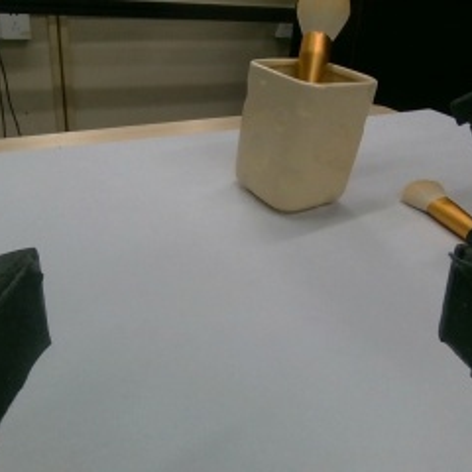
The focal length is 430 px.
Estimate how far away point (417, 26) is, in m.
1.07
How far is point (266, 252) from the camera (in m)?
0.31
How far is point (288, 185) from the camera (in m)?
0.34
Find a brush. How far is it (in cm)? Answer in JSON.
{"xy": [425, 197], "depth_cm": 38.3}
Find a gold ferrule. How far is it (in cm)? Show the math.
Location: (447, 213)
Edges: (432, 201), (469, 230)
Size in the image = √((469 - 432)² + (230 - 201)²) = 47 px
Physical size ≈ 4.0 cm
Depth = focal length × physical size / size in the image = 430 × 4.0 / 47 = 36.6 cm
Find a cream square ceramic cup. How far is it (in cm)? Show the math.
Location: (303, 118)
Edges: (292, 211), (312, 82)
Size in the image = √((312 - 292)² + (211 - 82)²) = 131 px
Physical size ≈ 10.1 cm
Depth = focal length × physical size / size in the image = 430 × 10.1 / 131 = 33.2 cm
